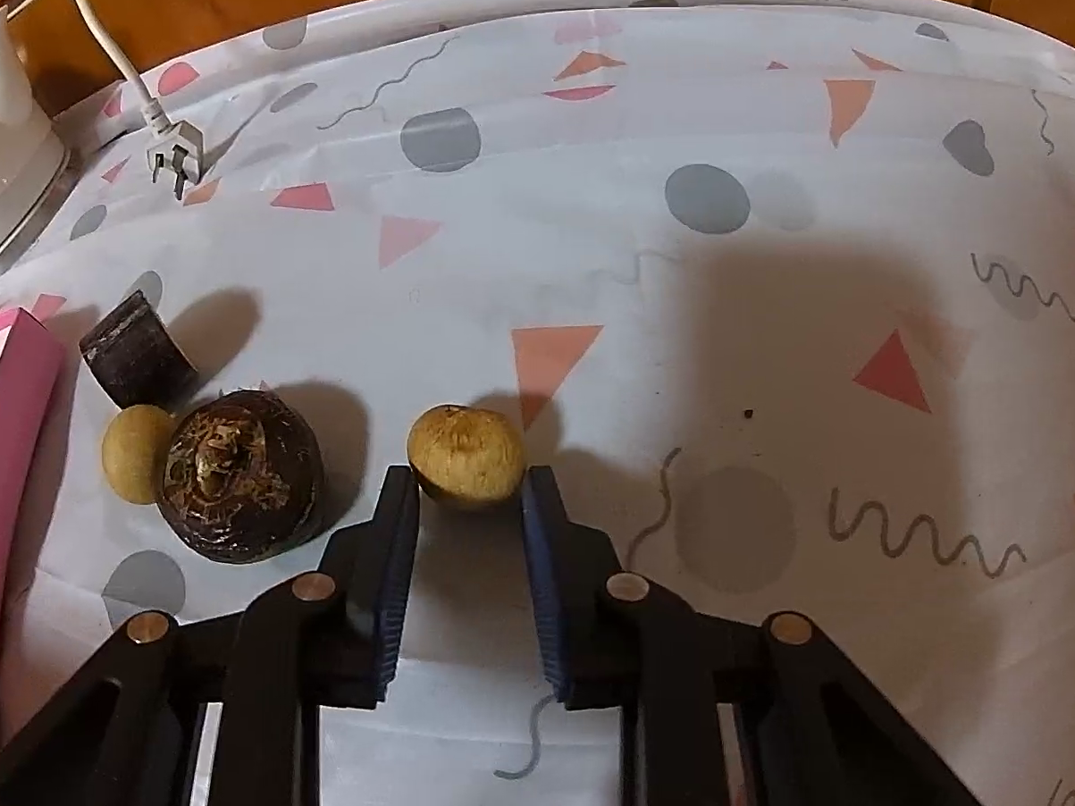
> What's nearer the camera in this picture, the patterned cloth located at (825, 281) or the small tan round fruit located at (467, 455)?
The small tan round fruit.
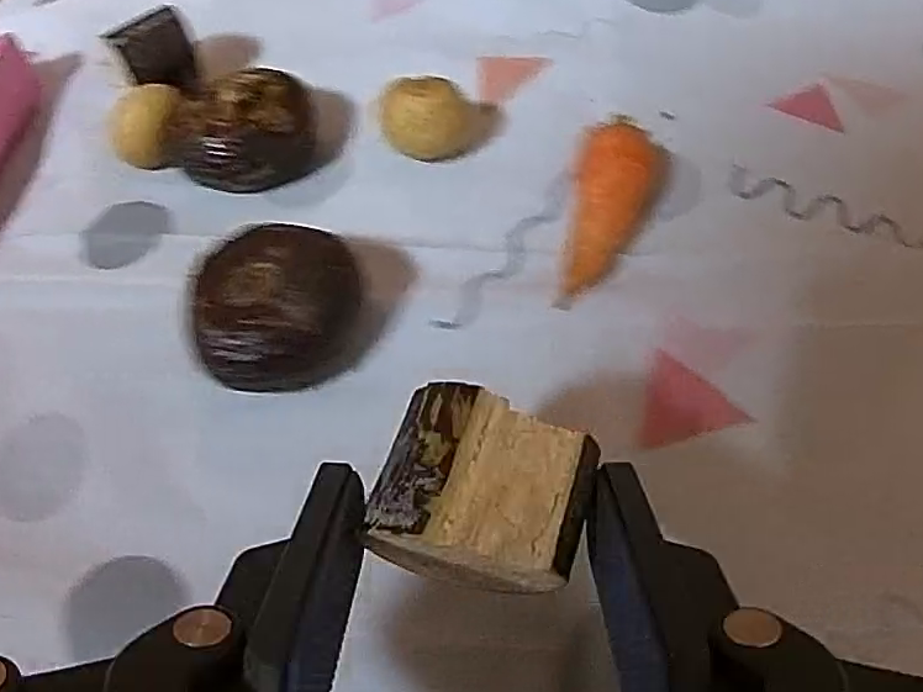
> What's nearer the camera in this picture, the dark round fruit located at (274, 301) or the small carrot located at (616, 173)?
The dark round fruit.
